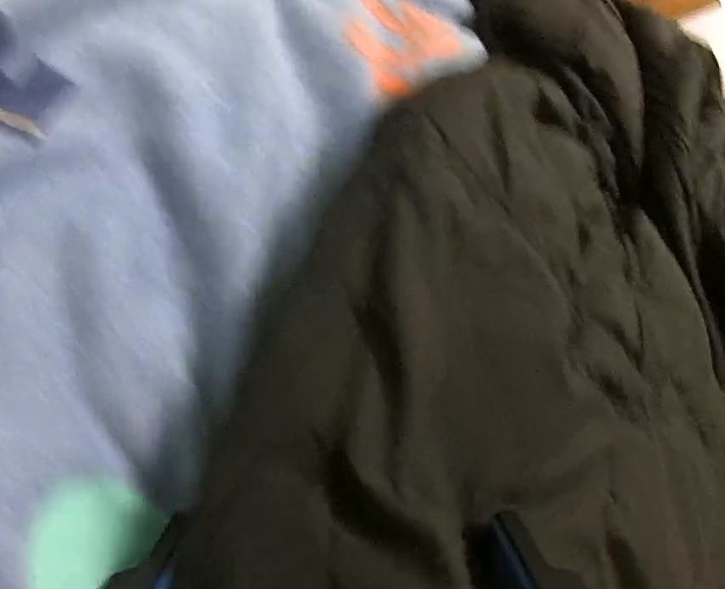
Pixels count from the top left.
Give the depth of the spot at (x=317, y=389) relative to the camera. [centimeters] In this image, the depth of the spot at (x=317, y=389) is roughly 10.3 centimeters.
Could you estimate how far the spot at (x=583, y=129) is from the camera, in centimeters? The spot at (x=583, y=129) lies at roughly 27.9 centimeters from the camera.
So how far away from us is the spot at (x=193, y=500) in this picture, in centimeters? Measured from the camera, the spot at (x=193, y=500) is 10.5 centimeters away.
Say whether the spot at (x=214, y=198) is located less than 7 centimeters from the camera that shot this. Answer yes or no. no
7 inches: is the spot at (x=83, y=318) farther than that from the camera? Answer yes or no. no
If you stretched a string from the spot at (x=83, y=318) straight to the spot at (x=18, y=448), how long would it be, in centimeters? distance from the spot at (x=83, y=318) to the spot at (x=18, y=448) is roughly 3.4 centimeters
